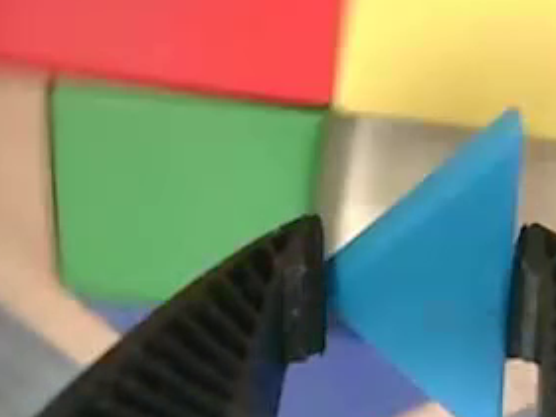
Question: If I drew a straight line from the spot at pixel [372, 309] to the spot at pixel [200, 242], how long would it be? In cm, please. Format: JSON
Answer: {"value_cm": 2.8}

Question: what is distance of the spot at pixel [372, 309] to the camera
In cm, please. Format: JSON
Answer: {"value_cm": 11.9}

Question: How far does the spot at pixel [76, 46] lie from the point of view of this shot? In cm, please. Format: JSON
Answer: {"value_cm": 11.8}

Question: Now find how far the spot at pixel [276, 354] is from the spot at pixel [76, 46]. In cm, please. Format: JSON
Answer: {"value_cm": 4.7}

Question: I want to know how far the spot at pixel [99, 398] is from the camera. In cm, please. Format: JSON
Answer: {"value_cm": 9.6}

